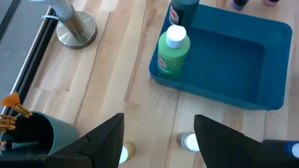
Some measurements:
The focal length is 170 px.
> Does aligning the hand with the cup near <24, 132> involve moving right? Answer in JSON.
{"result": false}
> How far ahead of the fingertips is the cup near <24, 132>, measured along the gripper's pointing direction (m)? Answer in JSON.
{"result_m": 0.144}
